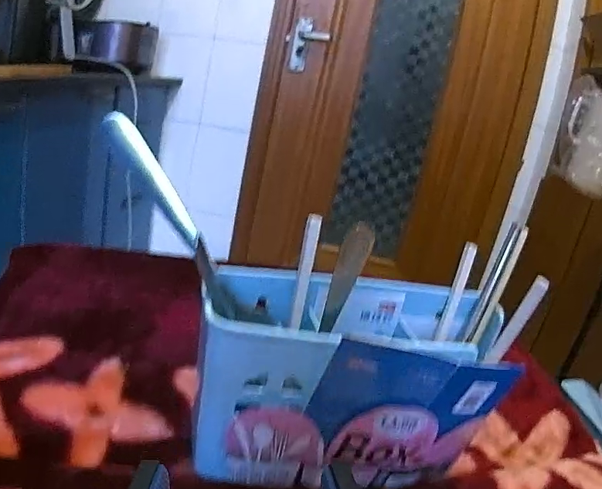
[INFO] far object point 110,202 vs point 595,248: point 110,202
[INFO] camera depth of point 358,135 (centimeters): 148
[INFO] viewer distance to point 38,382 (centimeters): 28
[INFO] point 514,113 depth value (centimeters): 141
